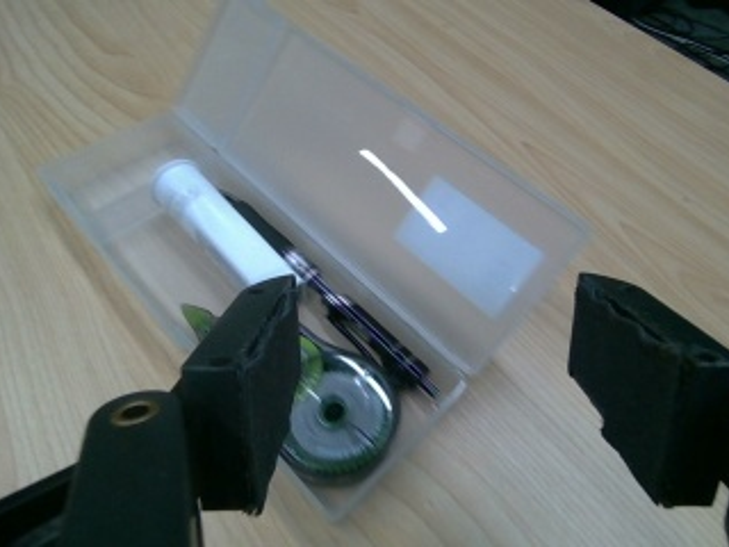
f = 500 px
**Question:** The dark pen near (354, 313) — depth? Answer in centimeters. Number only.
**Answer:** 22.1

**Question:** Along the viewing direction, how far away is the white tube near (217, 233)? Answer in centimeters. Number only.
**Answer:** 21.9

**Question:** Is the point at (112, 160) less than 64 centimeters away from where the picture was taken?
**Answer:** yep

**Question:** The round grey-green roll near (338, 415) closer than 8 centimeters to the lens?
**Answer:** nope

**Question:** I'm trying to tell which is farther from the camera, the point at (96, 242) or the point at (174, 39).
**Answer:** point at (174, 39)

